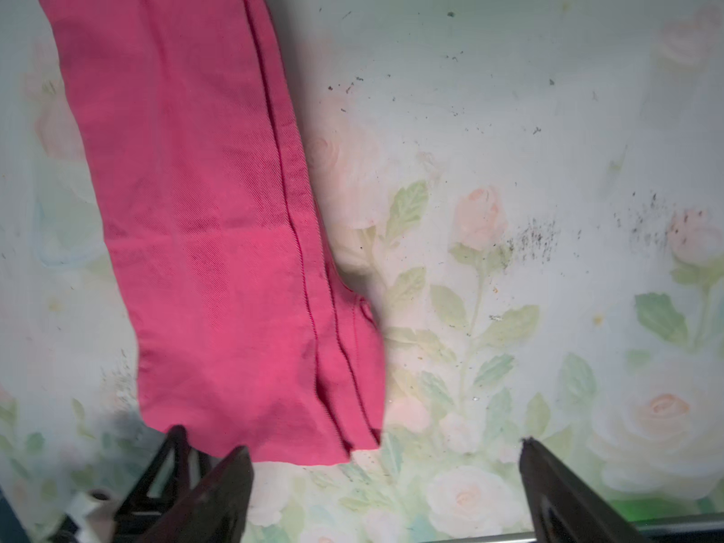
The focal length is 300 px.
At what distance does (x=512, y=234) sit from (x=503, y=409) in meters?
0.16

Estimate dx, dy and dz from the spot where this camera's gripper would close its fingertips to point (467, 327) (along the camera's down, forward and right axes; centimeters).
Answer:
(-0.3, 18.5, 9.4)

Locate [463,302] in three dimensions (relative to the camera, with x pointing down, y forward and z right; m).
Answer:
(0.027, 0.275, 0.094)

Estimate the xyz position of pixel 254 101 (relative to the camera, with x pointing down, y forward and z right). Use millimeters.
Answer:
(-128, 253, -86)

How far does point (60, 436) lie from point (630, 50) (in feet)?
2.46

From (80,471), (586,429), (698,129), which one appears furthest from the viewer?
(80,471)

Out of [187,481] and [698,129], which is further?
[187,481]

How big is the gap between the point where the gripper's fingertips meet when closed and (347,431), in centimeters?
22.9

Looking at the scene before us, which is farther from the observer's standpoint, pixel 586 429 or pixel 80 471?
pixel 80 471

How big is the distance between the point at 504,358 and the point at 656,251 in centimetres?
14.3

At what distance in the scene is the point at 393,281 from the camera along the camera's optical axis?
0.941 feet

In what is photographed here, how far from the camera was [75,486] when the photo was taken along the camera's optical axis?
454mm

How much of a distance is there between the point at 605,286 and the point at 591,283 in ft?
0.04

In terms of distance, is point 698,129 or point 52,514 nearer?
point 698,129

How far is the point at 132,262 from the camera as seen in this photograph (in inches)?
12.55

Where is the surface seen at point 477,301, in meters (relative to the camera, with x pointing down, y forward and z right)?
(0.025, 0.272, 0.106)

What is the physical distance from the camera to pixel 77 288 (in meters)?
0.38

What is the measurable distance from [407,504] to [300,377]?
0.18 m

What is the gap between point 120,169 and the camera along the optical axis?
301 millimetres

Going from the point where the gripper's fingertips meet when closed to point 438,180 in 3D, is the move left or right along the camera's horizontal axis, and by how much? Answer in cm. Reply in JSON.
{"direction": "right", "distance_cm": 6.2}

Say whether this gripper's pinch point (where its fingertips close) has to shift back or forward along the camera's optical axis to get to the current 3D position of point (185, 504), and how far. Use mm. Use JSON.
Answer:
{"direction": "back", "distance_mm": 22}

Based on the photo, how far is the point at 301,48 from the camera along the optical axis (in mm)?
270

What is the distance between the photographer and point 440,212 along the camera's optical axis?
0.873ft

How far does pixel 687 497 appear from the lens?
260 mm

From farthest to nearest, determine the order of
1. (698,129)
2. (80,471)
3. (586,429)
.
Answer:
(80,471)
(586,429)
(698,129)

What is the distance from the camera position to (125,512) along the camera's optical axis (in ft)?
0.88

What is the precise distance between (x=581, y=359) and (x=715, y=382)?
104 millimetres
